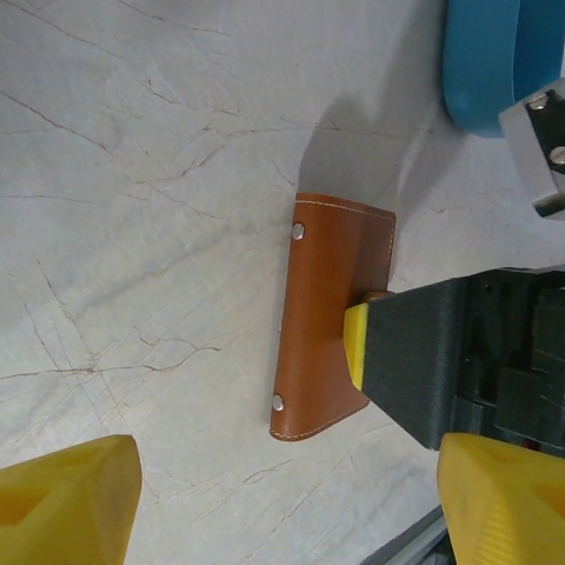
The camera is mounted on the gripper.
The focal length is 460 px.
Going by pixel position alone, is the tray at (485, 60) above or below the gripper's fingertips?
above

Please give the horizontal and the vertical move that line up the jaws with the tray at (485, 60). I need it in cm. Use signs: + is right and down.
(11.0, -7.2)

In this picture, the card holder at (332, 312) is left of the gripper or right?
right

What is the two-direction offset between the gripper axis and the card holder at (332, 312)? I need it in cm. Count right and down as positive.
(2.1, 2.9)

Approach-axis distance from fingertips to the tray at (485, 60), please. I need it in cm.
21.0

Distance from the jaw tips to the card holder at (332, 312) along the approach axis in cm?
11.1

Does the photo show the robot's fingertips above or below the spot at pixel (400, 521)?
above

